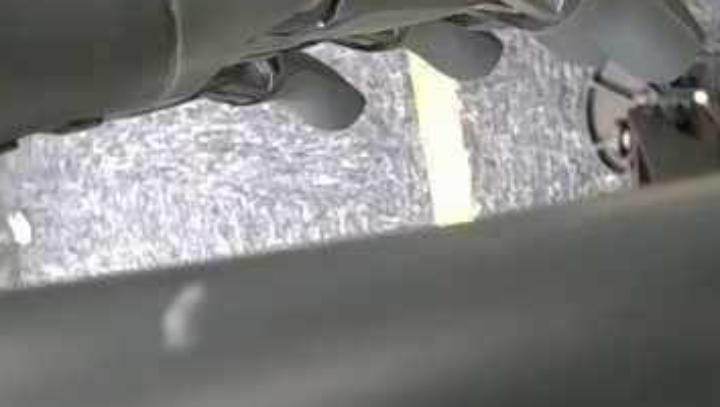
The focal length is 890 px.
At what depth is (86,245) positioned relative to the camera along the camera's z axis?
3.915 ft

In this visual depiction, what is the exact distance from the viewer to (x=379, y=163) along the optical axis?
800 mm

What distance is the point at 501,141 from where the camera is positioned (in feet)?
2.300

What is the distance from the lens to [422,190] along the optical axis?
0.775m

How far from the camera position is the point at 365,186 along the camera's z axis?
82.1cm

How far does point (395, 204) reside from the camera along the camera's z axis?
0.803m

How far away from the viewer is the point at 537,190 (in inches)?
27.30
